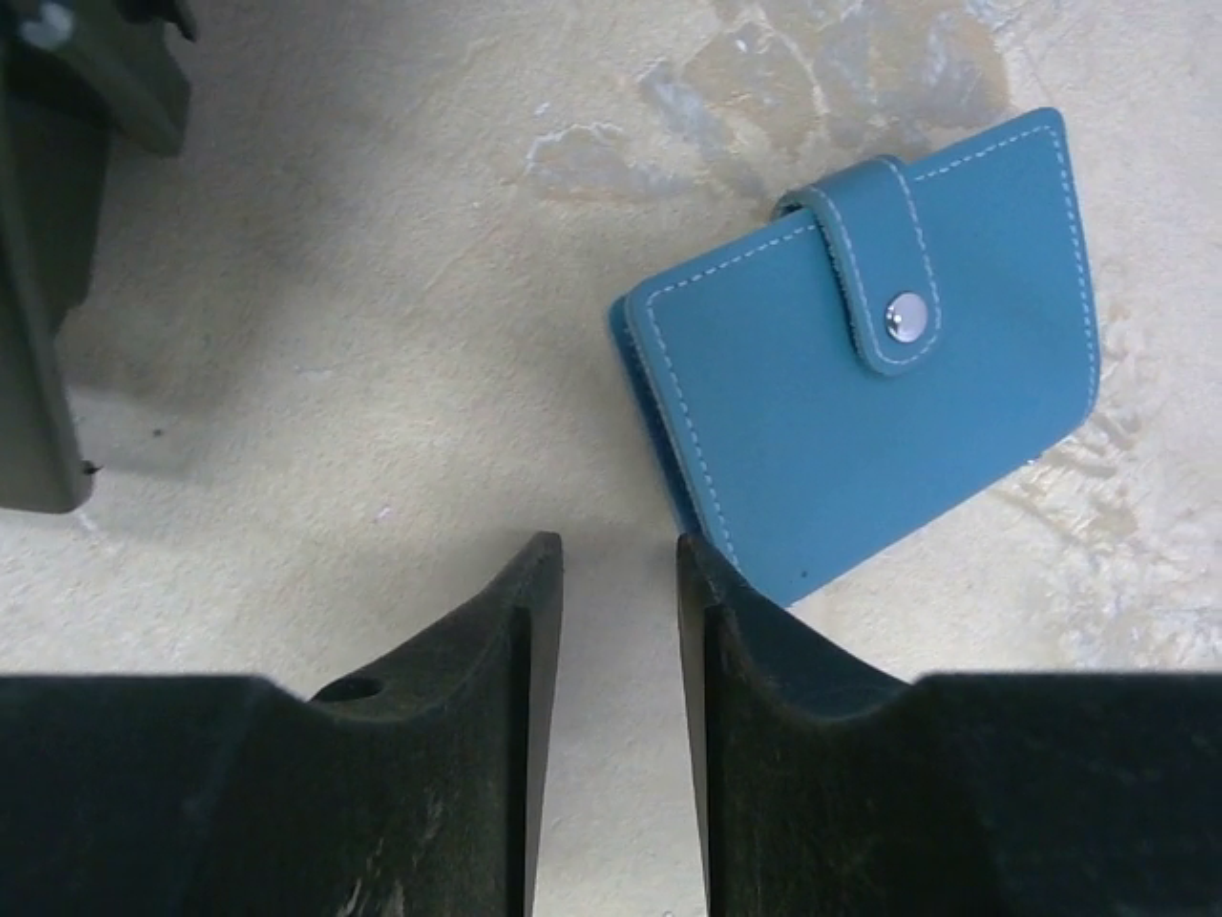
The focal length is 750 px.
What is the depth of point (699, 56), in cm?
14.4
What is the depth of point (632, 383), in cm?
15.0
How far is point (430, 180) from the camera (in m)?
0.131
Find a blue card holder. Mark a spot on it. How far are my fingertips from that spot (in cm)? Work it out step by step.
Where the fingertips would meet: pixel (617, 548), depth ≈ 15.0 cm
Blue card holder: pixel (863, 362), depth ≈ 14.4 cm
Ahead = object depth - fingertip depth = 14.4 - 15.0 = -0.6 cm
Right of the fingertips ≈ 4.7 cm
Down from the fingertips ≈ -3.6 cm
Distance = √(ahead² + right² + down²) = √((-0.6)² + 4.7² + (-3.6)²) = 6.0 cm
